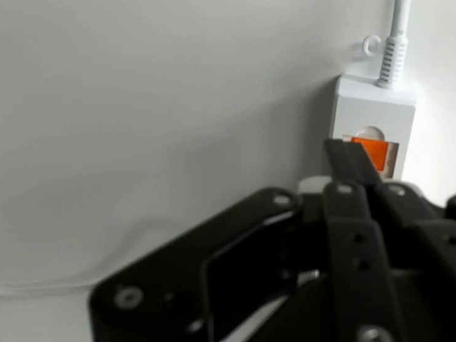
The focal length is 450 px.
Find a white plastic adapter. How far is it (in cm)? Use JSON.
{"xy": [372, 108], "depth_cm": 27.0}
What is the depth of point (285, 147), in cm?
33.8
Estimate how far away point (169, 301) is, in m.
0.086
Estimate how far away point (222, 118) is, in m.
0.341
